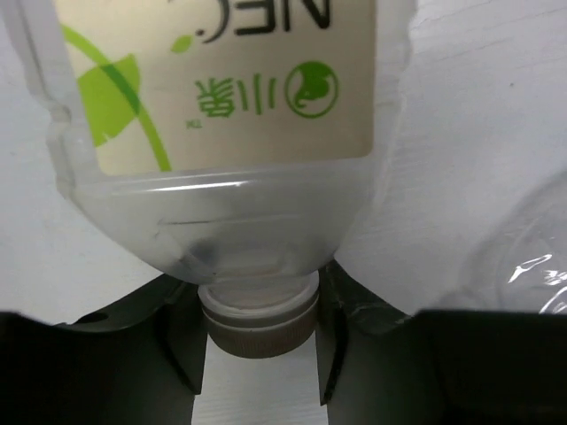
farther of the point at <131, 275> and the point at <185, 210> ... the point at <131, 275>
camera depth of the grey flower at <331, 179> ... grey flower not visible
